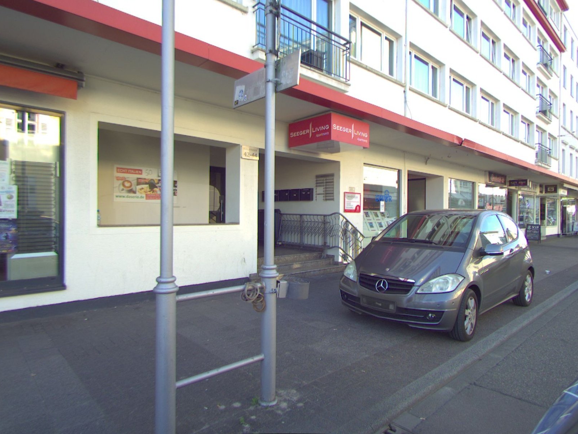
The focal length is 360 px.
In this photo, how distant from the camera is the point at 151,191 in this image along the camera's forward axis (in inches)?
308

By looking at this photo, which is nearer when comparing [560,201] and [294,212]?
[294,212]

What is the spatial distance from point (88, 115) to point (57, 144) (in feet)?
2.02

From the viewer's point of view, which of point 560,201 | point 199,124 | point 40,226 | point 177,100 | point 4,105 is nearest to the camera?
point 177,100

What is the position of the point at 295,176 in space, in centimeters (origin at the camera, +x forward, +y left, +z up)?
(1028, -19, 111)

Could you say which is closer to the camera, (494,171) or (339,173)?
(339,173)

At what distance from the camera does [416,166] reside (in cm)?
1162

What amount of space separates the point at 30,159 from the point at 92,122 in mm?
933

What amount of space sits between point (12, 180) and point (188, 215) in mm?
3882

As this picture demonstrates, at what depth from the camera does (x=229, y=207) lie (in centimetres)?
726

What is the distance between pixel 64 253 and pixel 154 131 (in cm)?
233

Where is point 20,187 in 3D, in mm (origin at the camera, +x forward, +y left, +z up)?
(4805, 3617, 375)

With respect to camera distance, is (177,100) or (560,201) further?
(560,201)

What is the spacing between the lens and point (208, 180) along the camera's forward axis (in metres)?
8.76

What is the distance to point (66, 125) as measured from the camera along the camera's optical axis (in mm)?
4945

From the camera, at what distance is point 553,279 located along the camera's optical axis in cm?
845

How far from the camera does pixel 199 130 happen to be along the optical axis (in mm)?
6354

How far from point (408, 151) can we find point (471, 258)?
7.36m

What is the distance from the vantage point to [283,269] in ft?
26.3

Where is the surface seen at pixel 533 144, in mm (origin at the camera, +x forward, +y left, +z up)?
(20525, -13976, 3987)

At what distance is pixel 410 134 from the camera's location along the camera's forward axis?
910 centimetres

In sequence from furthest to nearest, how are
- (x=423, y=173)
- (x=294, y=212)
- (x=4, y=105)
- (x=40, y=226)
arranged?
1. (x=423, y=173)
2. (x=294, y=212)
3. (x=40, y=226)
4. (x=4, y=105)

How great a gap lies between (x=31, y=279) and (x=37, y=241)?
500 millimetres
